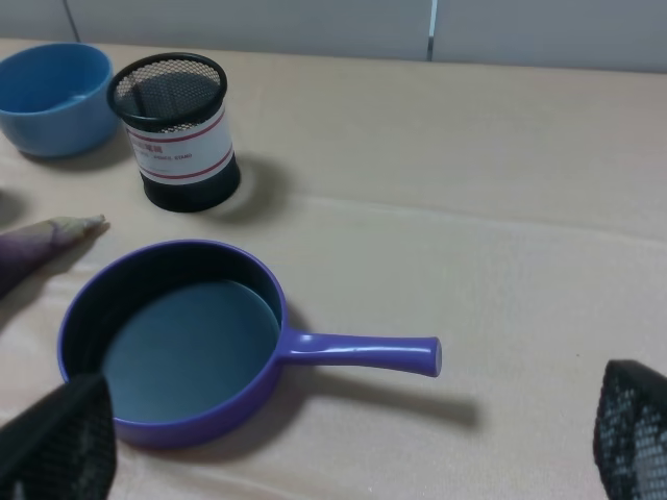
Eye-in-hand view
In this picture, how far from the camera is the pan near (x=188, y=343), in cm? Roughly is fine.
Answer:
about 44 centimetres
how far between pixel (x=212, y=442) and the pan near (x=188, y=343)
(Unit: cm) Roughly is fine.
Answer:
about 7 centimetres
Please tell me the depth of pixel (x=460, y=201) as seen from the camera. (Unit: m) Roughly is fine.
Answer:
about 0.53 metres
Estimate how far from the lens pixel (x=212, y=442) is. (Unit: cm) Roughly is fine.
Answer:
about 39 centimetres
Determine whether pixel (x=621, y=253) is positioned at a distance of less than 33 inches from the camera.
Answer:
yes
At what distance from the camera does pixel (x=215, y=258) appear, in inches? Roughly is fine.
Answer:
about 18 inches
